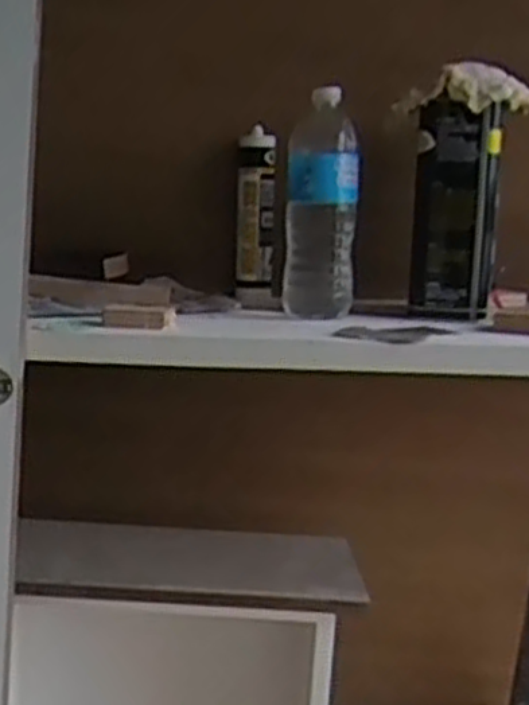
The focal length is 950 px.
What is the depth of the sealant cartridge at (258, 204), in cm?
123.1
